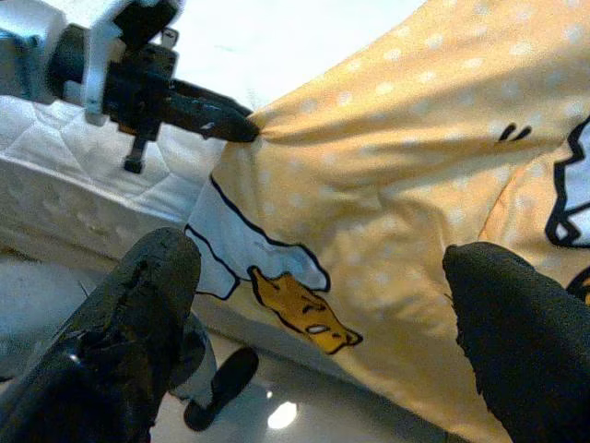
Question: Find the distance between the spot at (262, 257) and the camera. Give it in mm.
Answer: 342 mm.

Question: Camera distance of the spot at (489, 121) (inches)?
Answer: 9 in.

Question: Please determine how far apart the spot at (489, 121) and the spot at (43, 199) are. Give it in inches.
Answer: 23 in.

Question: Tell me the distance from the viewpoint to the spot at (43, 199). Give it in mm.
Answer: 546 mm.

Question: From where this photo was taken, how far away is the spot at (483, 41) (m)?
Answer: 0.24 m.

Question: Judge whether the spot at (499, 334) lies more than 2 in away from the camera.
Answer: Yes.

